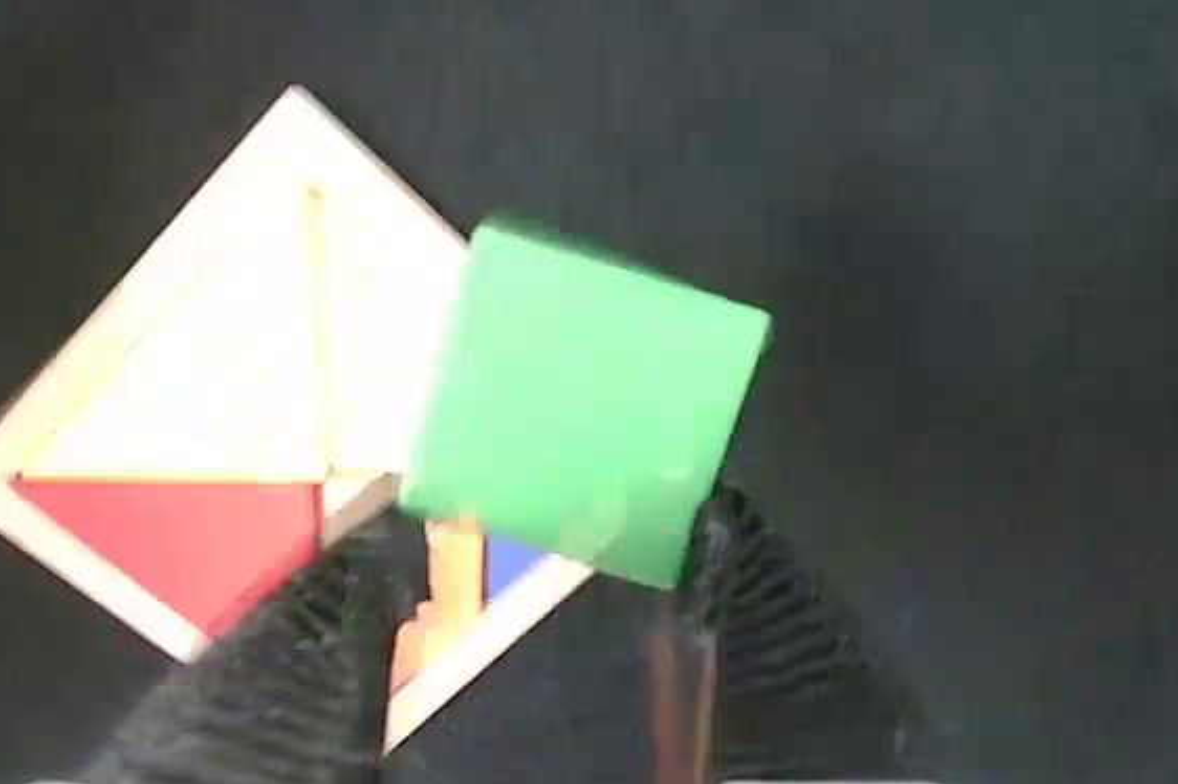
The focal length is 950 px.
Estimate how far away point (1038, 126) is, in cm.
20.1
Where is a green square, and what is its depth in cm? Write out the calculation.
Pixel: (594, 378)
Endpoints: (441, 359), (725, 448)
Span in the image = √((725 − 441)² + (448 − 359)²) = 298 px
Real span ≈ 3.9 cm
Depth = focal length × real span / span in the image = 950 × 3.9 / 298 = 12.4 cm
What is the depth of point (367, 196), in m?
0.20
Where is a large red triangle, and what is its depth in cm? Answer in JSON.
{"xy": [208, 546], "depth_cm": 22.2}
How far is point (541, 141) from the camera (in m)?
0.20
